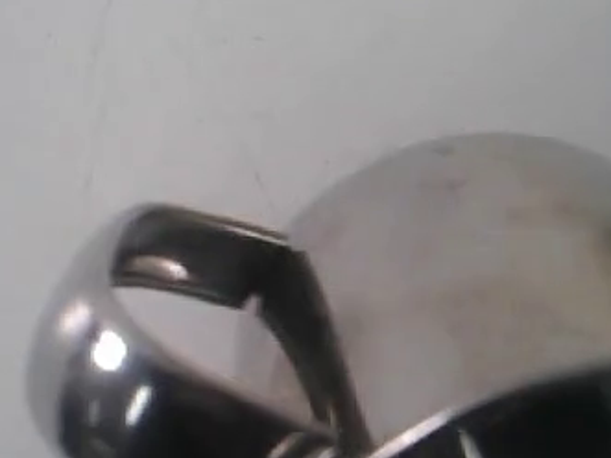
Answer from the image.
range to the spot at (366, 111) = 16 centimeters.
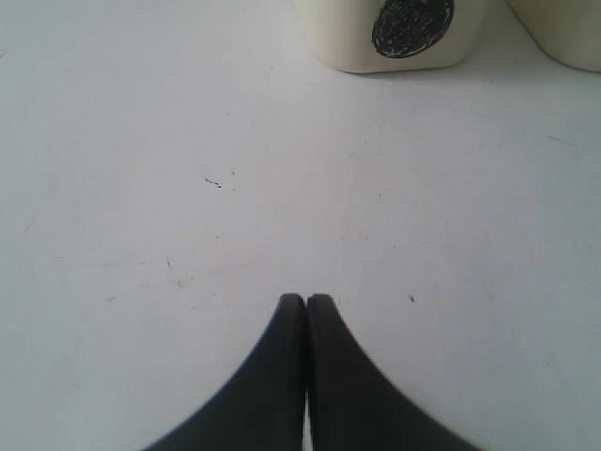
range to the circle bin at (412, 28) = 37 centimeters.
